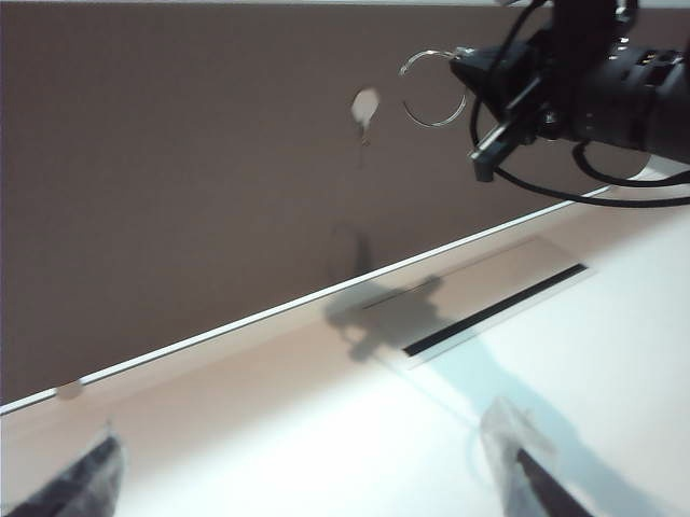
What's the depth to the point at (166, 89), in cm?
36.6 centimeters.

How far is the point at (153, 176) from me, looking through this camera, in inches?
15.6 inches.

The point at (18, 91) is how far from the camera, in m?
0.311 meters.

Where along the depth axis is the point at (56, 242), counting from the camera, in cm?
37.7 centimeters.

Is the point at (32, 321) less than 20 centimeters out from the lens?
No.

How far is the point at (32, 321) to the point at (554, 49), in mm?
431 millimeters.

